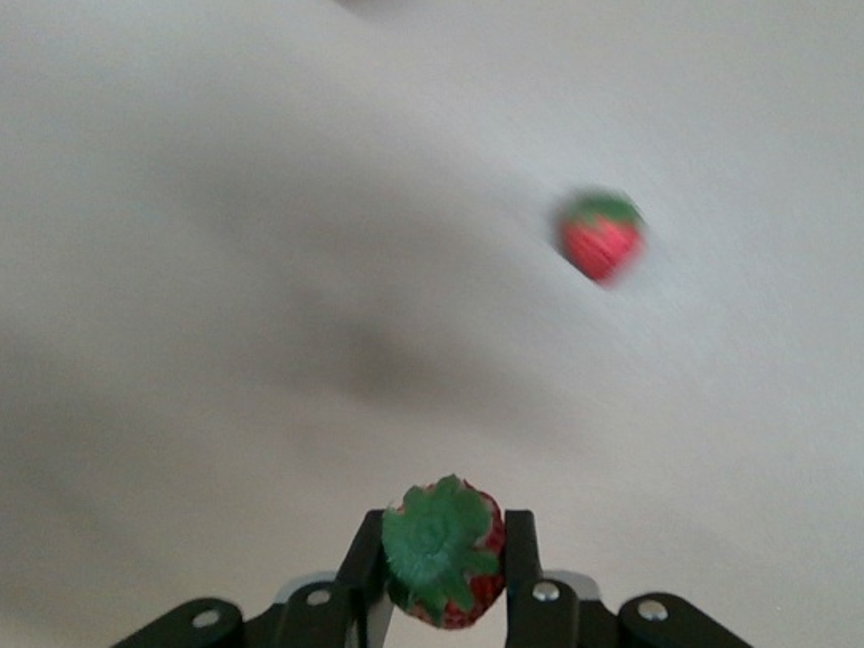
- Could you tell me the width of the strawberry located at (445, 535)?
- Best guess: 1.0 inches.
- What distance is the strawberry located at (445, 535) from the camera at?
- 5.2 inches.
